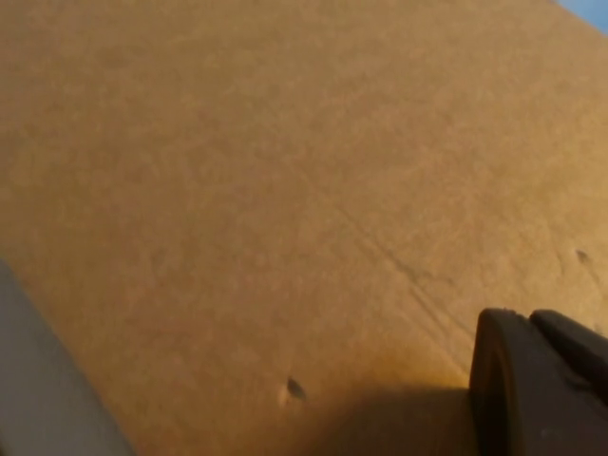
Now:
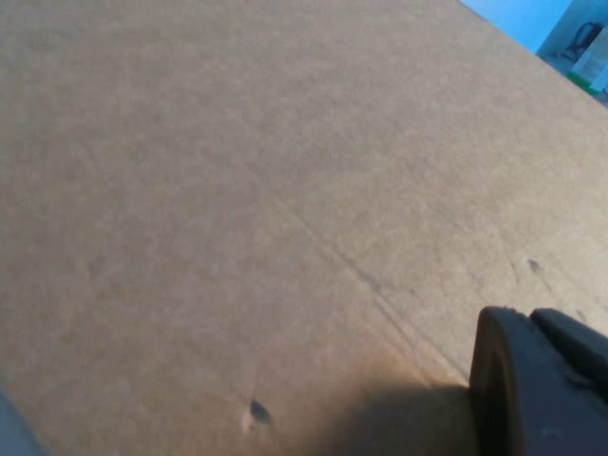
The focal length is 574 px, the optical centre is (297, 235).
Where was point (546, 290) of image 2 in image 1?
[593, 281]
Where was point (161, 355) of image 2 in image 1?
[210, 336]
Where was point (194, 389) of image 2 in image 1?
[237, 367]
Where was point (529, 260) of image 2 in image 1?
[578, 251]
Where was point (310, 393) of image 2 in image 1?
[342, 374]
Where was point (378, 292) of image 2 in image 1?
[415, 282]
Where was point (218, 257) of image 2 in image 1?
[264, 250]
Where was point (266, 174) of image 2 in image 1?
[313, 171]
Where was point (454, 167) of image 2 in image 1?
[505, 158]
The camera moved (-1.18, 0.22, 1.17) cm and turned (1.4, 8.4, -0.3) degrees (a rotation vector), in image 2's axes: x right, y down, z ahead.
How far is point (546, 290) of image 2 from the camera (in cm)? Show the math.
Same point in image 1: (593, 281)
Lens distortion: small
With the camera's turn undone = (593, 281) rotated by (-1.4, -8.4, 0.3) degrees = (494, 293)
Parallax in x = 494 − 546 = -52 px
Pixels from centre = 494 − 297 = 197 px
Depth = (focal length × move right − pixels from centre × move ahead) ÷ parallax = (574 × (-1.18) − 197 × 1.17) ÷ (-52) = (-677.32 − 230.49) ÷ (-52) = -907.81 ÷ (-52) = 17.5 cm
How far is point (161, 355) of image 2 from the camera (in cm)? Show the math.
Same point in image 1: (210, 336)
Lens distortion: small
With the camera's turn undone = (210, 336) rotated by (-1.4, -8.4, 0.3) degrees = (120, 354)
Parallax in x = 120 − 161 = -41 px
Pixels from centre = 120 − 297 = -177 px
Depth = (focal length × move right − pixels from centre × move ahead) ÷ parallax = (574 × (-1.18) − (-177) × 1.17) ÷ (-41) = (-677.32 − (-207.09)) ÷ (-41) = -470.23 ÷ (-41) = 11.5 cm
